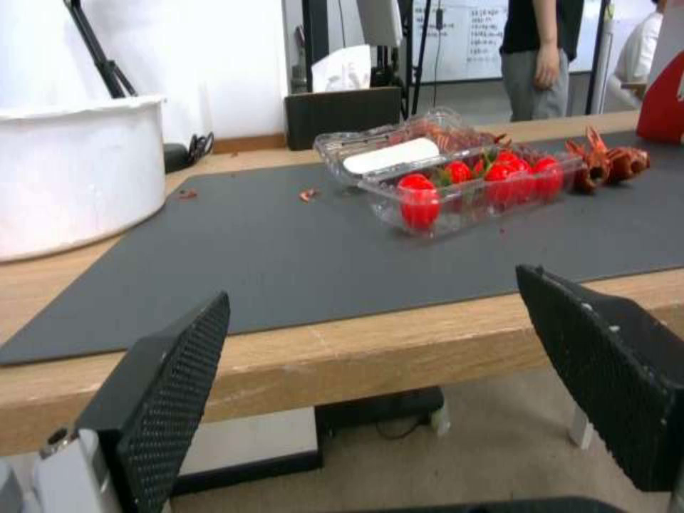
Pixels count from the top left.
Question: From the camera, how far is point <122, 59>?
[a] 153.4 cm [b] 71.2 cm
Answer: b

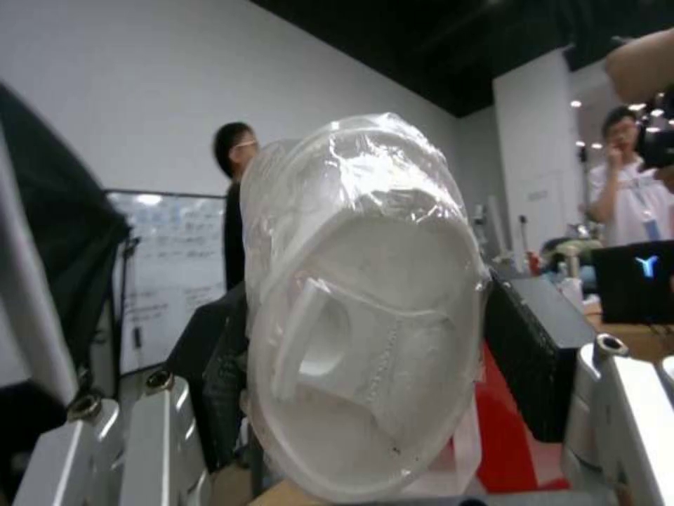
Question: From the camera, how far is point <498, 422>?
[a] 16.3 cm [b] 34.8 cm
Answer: b

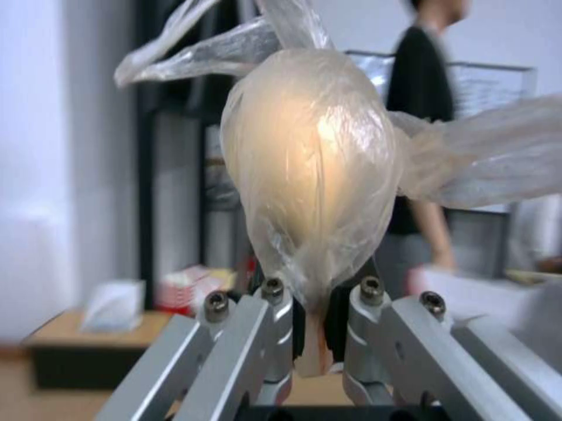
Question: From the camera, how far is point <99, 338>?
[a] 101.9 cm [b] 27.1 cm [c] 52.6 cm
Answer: c

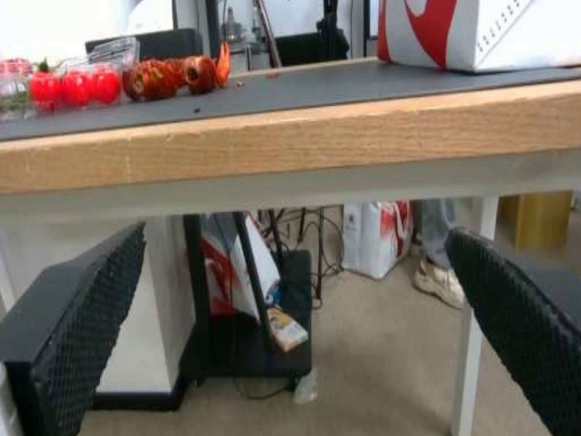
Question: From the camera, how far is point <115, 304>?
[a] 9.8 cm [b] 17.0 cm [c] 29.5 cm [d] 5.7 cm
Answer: a

